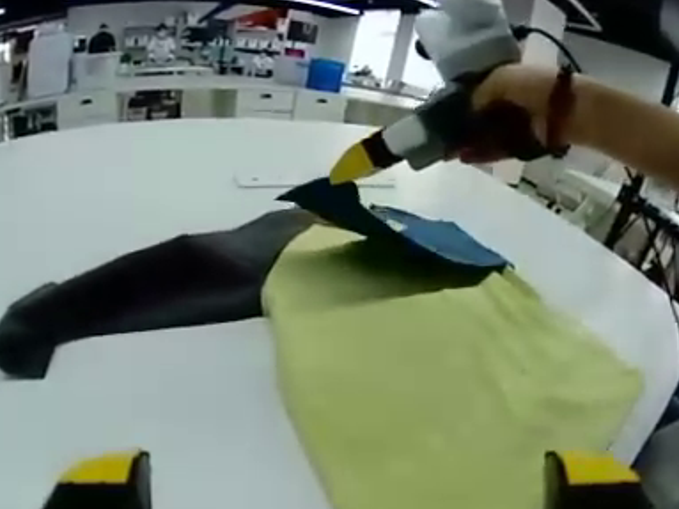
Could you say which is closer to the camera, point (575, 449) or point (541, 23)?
point (575, 449)

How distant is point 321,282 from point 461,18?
263 mm

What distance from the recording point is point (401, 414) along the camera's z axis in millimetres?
236

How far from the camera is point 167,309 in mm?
278

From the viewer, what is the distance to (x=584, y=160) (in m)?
3.86

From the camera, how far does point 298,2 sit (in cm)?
555.2

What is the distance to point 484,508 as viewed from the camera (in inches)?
6.89

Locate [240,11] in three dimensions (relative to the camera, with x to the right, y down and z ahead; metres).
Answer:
(-1.642, -4.136, 5.199)

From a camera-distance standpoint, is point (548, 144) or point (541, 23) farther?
point (541, 23)

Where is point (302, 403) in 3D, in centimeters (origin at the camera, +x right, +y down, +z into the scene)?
(-2.5, 9.7, 23.2)

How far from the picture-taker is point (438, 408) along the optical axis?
0.24m

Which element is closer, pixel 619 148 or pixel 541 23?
pixel 619 148

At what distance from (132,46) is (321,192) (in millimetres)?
6334

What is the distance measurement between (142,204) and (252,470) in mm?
411

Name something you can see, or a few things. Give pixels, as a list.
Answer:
- blue sleeve (422,233)

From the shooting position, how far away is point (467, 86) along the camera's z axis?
0.783 feet

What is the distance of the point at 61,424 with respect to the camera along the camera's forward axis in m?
0.17

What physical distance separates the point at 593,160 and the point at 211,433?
4947 millimetres
